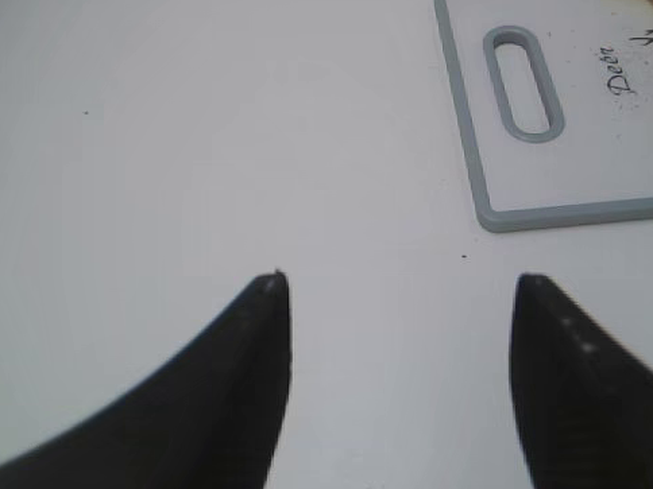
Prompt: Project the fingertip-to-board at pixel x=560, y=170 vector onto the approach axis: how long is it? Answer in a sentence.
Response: Ignoring sideways offset, the board at pixel x=560, y=170 is ahead of the fingertips along the gripper's axis by 27.3 cm.

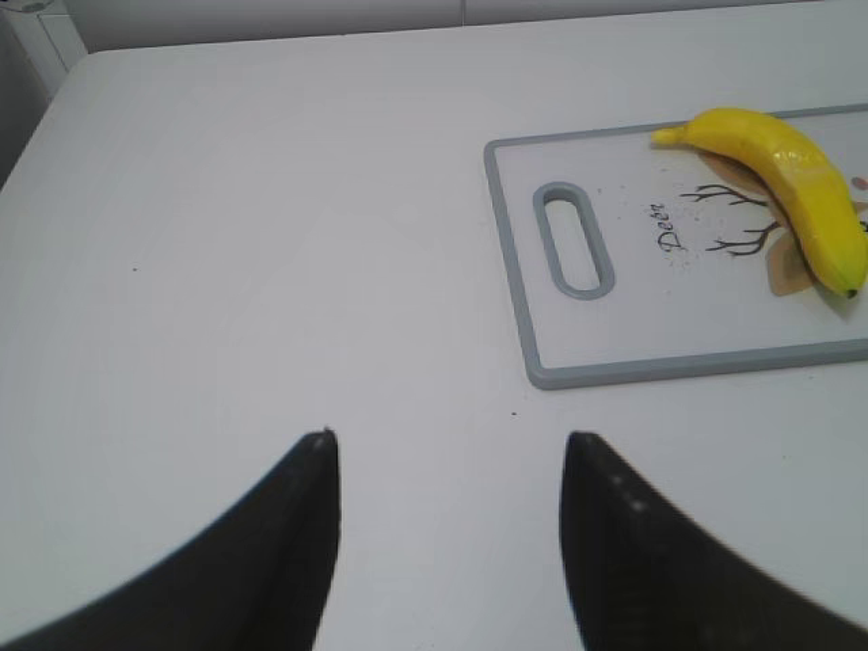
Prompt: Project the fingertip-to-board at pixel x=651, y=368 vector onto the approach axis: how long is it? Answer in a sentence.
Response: Ignoring sideways offset, the board at pixel x=651, y=368 is ahead of the fingertips along the gripper's axis by 24.6 cm.

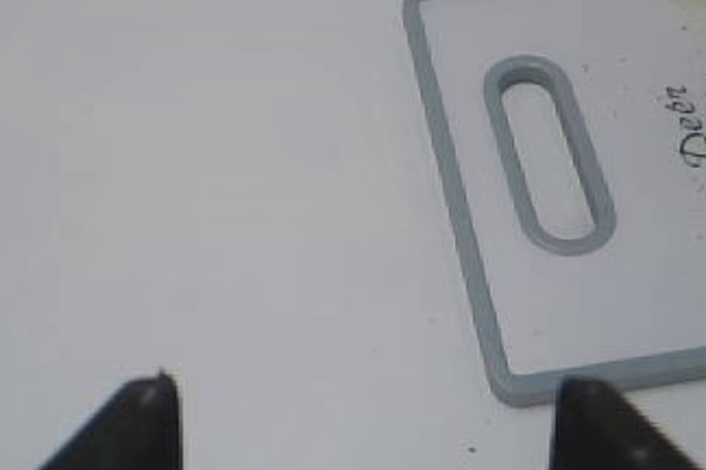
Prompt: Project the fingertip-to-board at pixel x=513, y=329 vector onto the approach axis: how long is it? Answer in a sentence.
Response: Ignoring sideways offset, the board at pixel x=513, y=329 is ahead of the fingertips along the gripper's axis by 27.1 cm.

